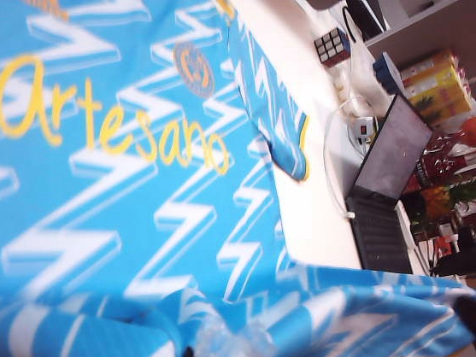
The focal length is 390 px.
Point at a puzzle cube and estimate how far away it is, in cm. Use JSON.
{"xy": [331, 44], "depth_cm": 87.8}
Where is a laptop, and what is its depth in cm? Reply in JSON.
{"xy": [386, 171], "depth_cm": 81.7}
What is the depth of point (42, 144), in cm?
29.6
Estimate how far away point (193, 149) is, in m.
0.43
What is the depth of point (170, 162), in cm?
40.0
